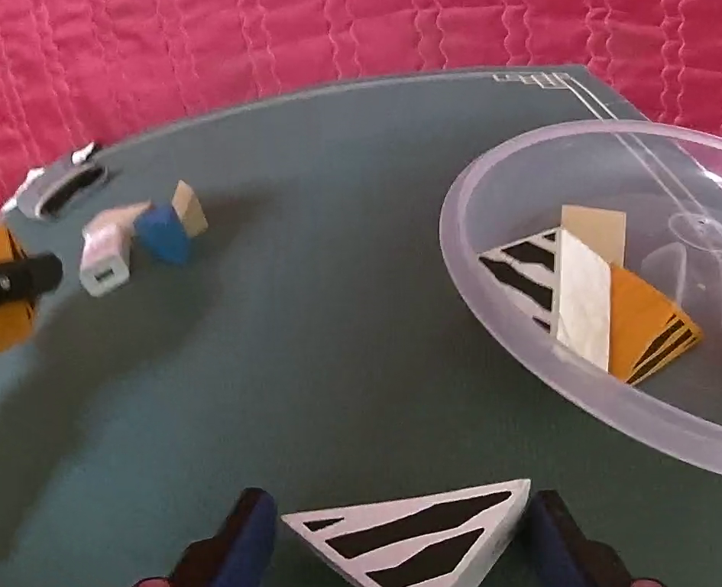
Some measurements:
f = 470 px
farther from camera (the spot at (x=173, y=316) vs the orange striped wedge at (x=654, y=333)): spot at (x=173, y=316)
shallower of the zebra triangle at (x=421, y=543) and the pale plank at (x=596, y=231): zebra triangle
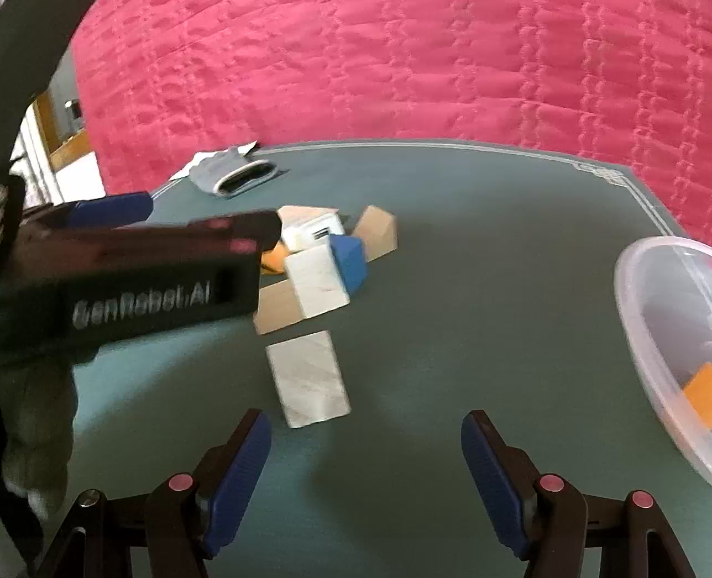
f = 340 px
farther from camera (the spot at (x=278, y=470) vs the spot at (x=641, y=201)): spot at (x=641, y=201)
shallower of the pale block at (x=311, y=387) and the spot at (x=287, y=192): pale block at (x=311, y=387)
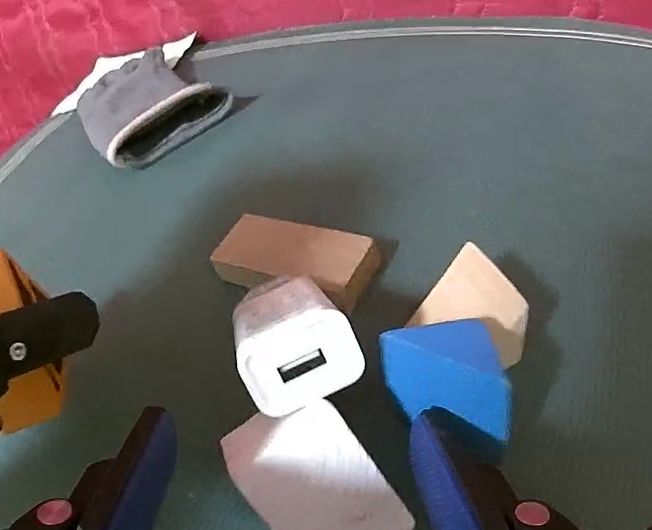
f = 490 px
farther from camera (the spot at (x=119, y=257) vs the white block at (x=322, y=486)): spot at (x=119, y=257)
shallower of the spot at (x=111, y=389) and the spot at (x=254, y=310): spot at (x=254, y=310)
